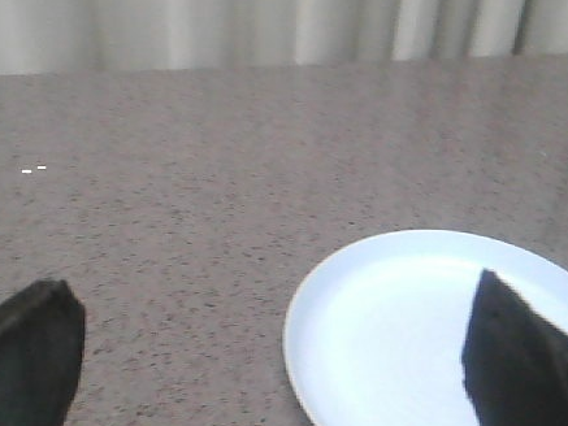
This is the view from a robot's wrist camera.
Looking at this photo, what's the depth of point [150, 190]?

The camera's distance to point [150, 190] comes out to 48.1 centimetres.

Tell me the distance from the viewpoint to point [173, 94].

From the viewpoint of this photo, point [173, 94] is 61.1 centimetres away.

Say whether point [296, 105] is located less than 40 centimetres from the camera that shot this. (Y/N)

N

